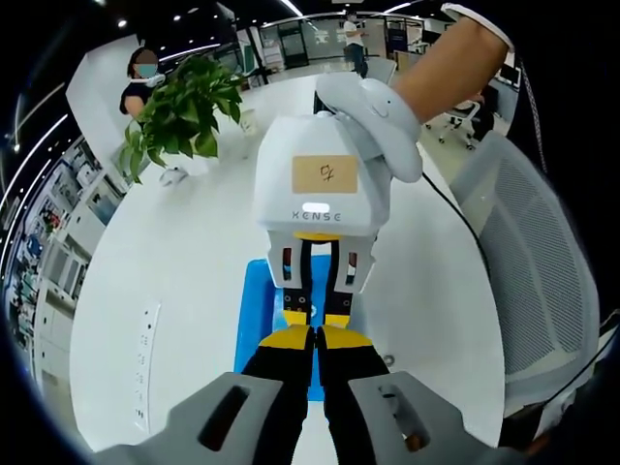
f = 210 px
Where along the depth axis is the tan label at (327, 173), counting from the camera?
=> approx. 7.9 cm
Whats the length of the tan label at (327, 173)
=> approx. 2.6 cm
